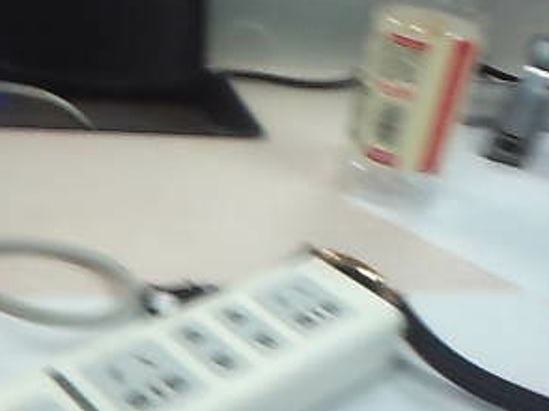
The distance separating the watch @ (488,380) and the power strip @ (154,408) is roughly 0.158 m.
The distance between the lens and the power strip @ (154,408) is 0.284 m.
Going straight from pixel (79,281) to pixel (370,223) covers 0.188 m.
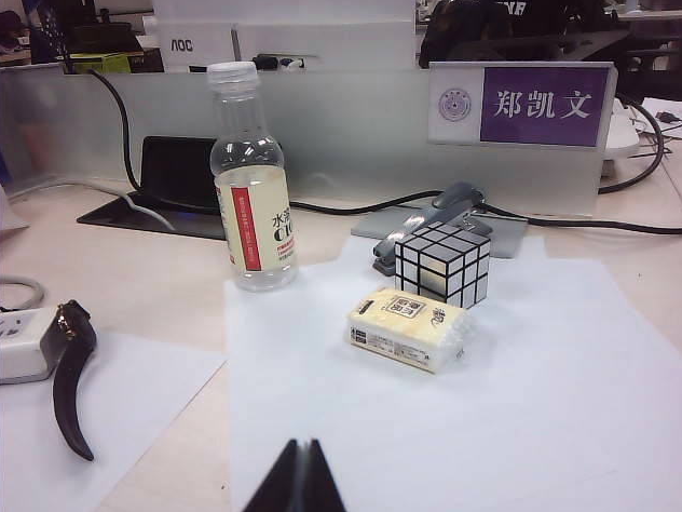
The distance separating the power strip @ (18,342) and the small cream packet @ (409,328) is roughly 0.288 m.
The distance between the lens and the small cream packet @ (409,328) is 0.356 m.
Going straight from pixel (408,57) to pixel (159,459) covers 0.582 m.
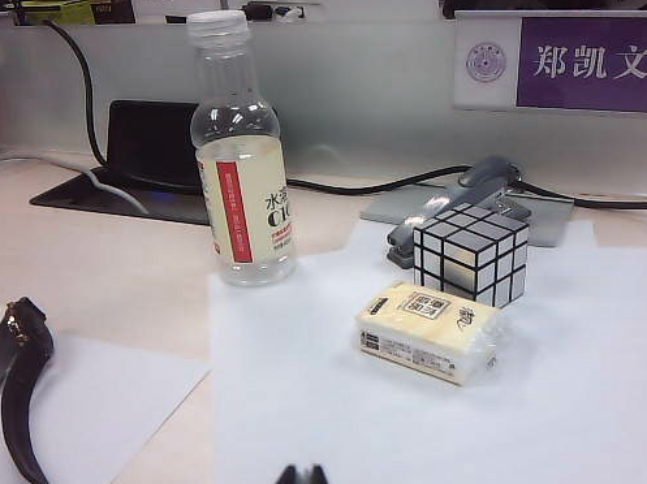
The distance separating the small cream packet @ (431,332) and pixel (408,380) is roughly 0.034 m.
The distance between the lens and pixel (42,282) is 0.514 m.
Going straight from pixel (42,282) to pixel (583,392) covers 0.429 m.
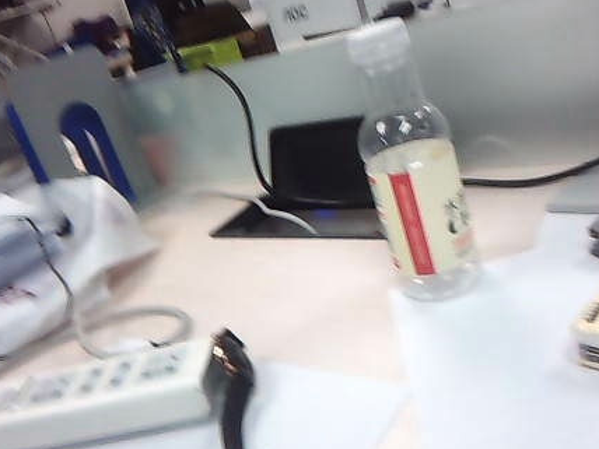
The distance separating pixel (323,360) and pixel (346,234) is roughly 0.200 m.
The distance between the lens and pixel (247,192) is 0.840 m.
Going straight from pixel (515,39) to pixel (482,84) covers 0.055 m.
